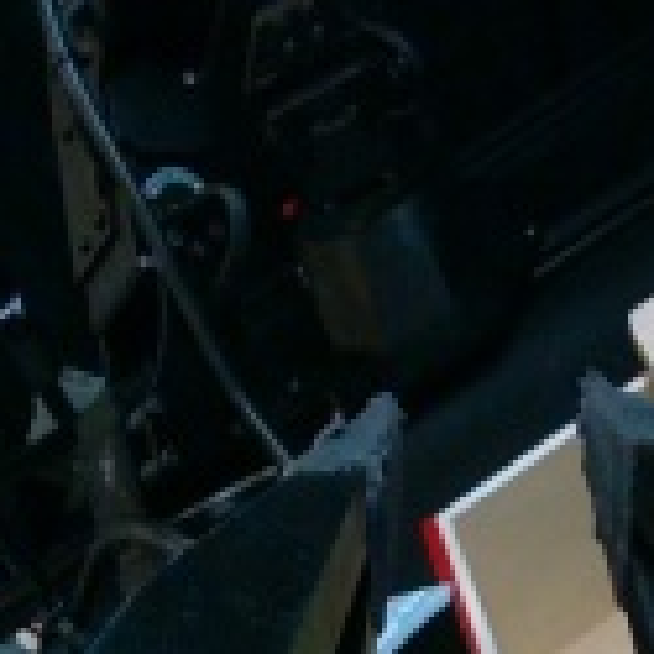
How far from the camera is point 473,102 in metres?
0.791

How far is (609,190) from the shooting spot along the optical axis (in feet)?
2.038

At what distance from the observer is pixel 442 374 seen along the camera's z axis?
579 mm

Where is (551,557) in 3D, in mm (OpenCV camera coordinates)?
(101, 78, 361)

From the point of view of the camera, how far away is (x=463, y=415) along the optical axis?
55.3 centimetres

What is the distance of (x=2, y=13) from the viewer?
757 mm

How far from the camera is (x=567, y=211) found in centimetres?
63.6

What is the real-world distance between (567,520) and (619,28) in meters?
0.530

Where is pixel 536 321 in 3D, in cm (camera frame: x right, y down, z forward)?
(15.1, -0.3, 58.1)

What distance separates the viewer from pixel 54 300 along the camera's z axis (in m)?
0.848

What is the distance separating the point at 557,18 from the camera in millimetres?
762

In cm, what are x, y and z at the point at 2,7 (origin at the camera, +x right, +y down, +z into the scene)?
(-27.6, -20.7, 75.5)

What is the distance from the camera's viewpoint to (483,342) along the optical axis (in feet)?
1.897
